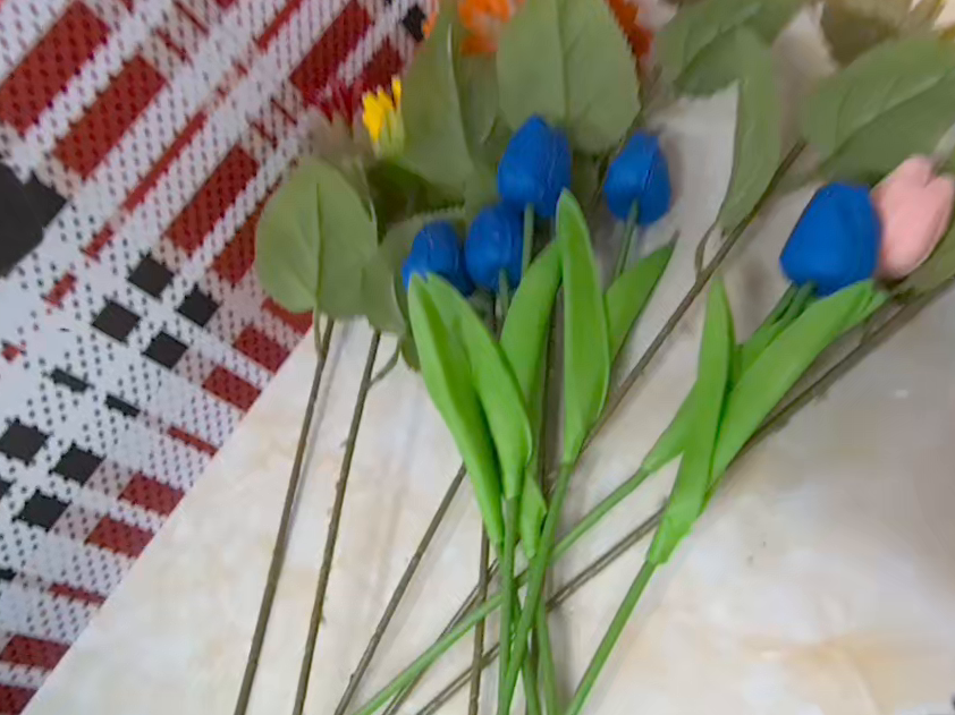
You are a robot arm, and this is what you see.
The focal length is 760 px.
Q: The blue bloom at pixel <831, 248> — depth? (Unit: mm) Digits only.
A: 285
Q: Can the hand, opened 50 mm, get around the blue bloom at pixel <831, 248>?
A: yes
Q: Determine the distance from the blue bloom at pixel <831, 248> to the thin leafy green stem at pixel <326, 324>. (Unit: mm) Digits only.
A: 297
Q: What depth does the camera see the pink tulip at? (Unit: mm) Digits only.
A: 298
